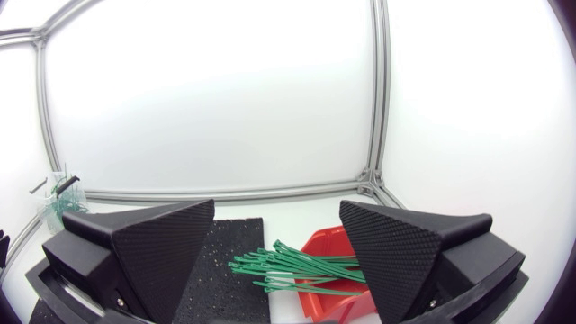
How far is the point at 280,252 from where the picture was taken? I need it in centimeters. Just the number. 32.4
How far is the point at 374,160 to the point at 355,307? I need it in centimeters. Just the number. 48.9
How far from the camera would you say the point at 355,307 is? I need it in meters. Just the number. 0.210
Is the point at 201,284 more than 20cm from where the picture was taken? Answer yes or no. Yes.
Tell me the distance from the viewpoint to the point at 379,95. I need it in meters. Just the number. 0.540
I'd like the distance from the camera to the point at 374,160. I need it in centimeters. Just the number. 61.3
